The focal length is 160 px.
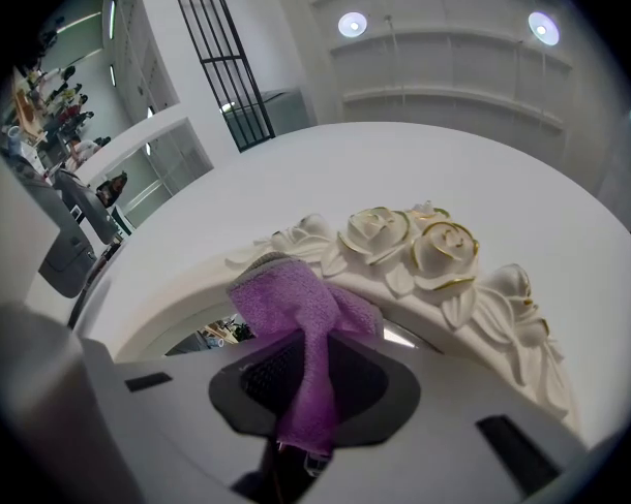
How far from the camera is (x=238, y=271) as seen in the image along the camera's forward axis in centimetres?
14.4

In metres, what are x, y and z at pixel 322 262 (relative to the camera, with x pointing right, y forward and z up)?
(0.005, 0.119, -0.008)

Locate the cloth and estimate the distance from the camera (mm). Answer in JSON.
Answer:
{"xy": [292, 301], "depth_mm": 105}

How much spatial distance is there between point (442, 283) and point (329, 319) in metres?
0.075

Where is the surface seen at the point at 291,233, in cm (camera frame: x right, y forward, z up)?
(-2.2, 13.8, 1.6)

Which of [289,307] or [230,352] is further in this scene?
[289,307]

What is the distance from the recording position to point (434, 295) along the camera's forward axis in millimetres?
78

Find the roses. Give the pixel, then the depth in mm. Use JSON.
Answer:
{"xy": [417, 244], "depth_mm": 90}

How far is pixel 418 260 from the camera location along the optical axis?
8.8 centimetres

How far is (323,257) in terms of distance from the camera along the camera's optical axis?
0.394 ft

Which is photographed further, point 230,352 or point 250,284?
point 250,284

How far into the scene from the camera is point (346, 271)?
0.370ft

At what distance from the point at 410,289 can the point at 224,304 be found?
182mm

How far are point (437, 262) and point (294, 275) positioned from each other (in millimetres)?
93

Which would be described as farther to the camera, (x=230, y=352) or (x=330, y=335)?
(x=330, y=335)

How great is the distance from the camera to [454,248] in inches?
2.92

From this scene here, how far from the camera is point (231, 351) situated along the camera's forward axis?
0.062 metres

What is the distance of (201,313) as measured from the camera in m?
0.160
